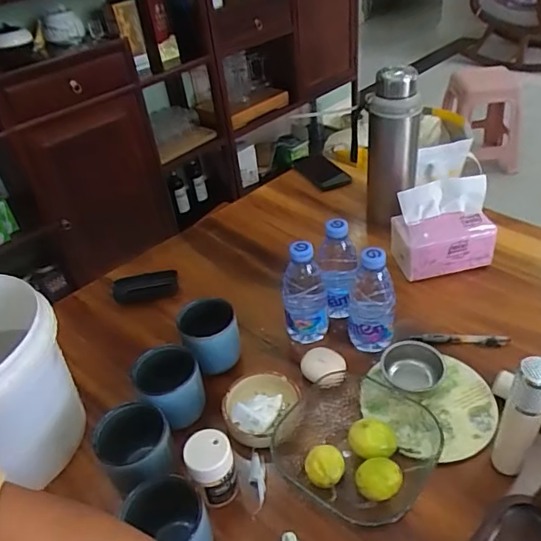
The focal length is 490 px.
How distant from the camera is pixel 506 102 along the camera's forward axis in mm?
2259

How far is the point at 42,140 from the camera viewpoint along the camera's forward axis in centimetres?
161.8

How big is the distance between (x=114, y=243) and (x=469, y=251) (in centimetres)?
148.9

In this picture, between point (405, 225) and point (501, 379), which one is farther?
point (405, 225)

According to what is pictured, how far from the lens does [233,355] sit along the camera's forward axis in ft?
2.276

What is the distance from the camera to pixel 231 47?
2.187 m

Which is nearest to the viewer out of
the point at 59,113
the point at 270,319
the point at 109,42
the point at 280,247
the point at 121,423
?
the point at 121,423

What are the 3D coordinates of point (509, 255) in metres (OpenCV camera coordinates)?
(0.411, -0.025, 0.840)

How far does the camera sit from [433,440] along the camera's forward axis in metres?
0.571

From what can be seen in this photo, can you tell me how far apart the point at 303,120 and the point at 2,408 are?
7.808 ft

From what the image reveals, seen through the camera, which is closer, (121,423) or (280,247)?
(121,423)

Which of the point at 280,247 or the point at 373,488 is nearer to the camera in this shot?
the point at 373,488

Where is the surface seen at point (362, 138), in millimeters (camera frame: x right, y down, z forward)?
(223, -321, 1191)

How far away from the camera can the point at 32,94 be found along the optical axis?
149.1 centimetres

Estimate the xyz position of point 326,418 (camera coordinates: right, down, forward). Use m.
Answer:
(0.069, 0.182, 0.605)

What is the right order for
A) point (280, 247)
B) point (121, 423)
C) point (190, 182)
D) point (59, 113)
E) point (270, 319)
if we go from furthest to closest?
point (190, 182)
point (59, 113)
point (280, 247)
point (270, 319)
point (121, 423)

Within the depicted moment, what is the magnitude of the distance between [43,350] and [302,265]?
34.0 centimetres

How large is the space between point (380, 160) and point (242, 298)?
1.219ft

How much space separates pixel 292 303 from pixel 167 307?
0.241 m

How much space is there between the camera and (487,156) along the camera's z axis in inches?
96.77

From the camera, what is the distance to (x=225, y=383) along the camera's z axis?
703 mm

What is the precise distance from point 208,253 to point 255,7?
4.874 ft

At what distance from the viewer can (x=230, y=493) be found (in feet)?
1.829
